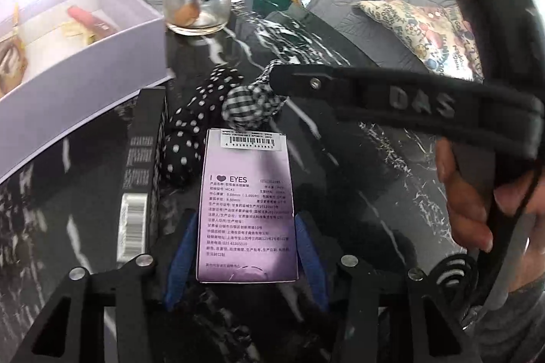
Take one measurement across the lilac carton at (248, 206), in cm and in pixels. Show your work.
Physical span ≈ 4.8 cm
Opposite edges: (200, 205), (292, 207)
Span in pixels = √((292 - 200)² + (207 - 205)²) = 92 px
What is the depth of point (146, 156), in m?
0.114
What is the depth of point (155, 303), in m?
0.061
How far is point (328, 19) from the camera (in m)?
0.450
